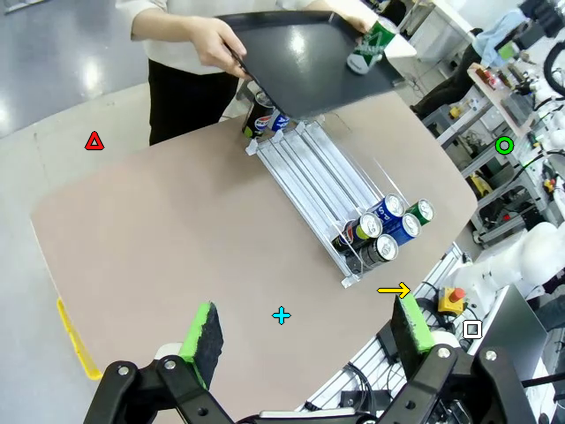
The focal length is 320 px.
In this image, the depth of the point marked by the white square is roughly 919 mm.
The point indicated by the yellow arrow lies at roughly 721 mm from the camera.
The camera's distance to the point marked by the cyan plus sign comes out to 586 mm.
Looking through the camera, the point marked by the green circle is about 1774 mm away.
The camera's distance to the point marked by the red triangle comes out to 1480 mm.
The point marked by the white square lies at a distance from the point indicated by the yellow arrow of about 458 mm.
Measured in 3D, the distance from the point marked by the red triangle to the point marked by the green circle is 2544 mm.
